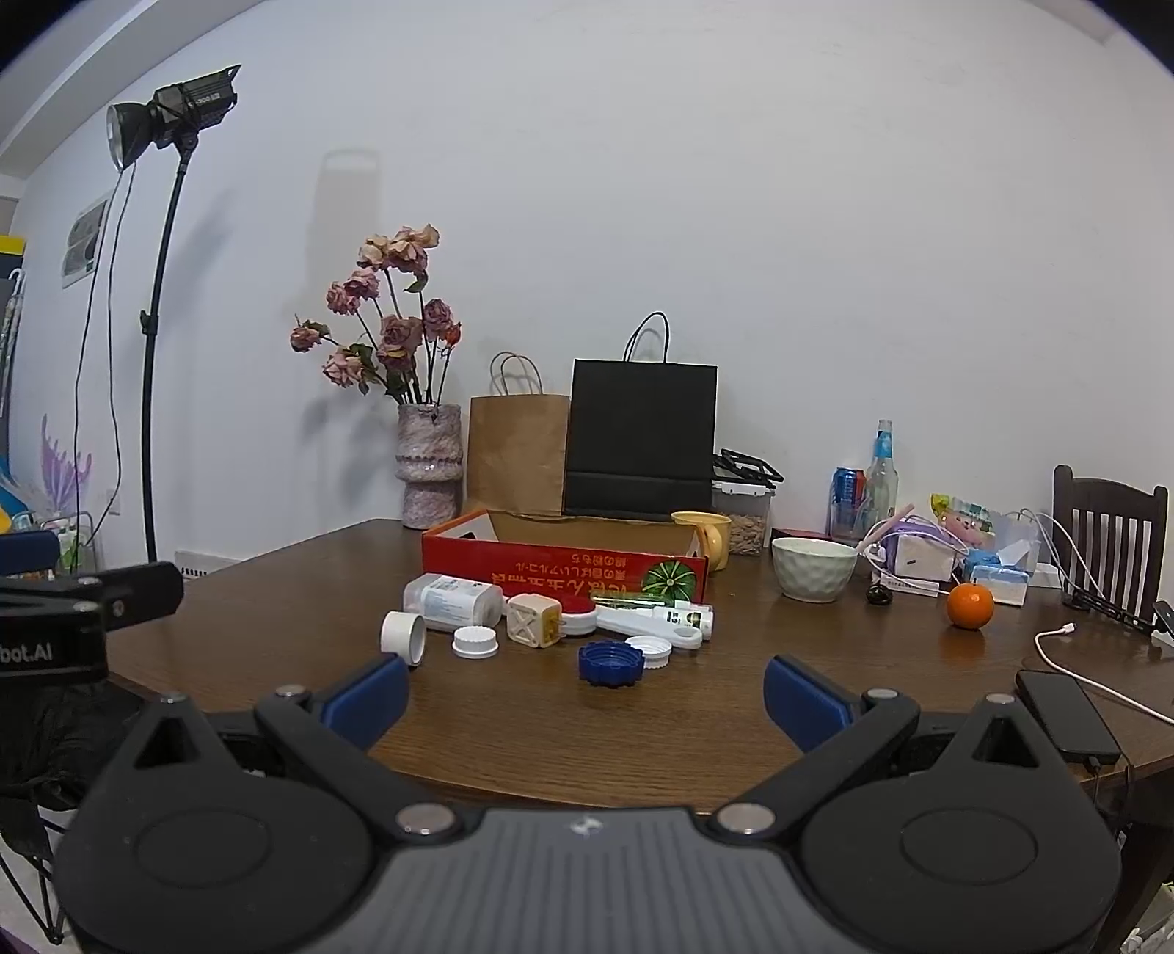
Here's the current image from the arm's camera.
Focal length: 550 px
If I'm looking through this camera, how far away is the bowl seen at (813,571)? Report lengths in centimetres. I'd estimate 65.0 centimetres.
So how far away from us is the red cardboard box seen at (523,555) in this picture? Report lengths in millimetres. I'd say 607 millimetres.
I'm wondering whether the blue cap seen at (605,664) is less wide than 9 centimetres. Yep
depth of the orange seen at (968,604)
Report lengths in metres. I'd estimate 0.550 metres.
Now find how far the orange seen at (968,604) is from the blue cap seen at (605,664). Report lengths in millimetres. Straight line: 470 millimetres.
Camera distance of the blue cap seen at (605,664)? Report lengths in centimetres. Roughly 42.6 centimetres.
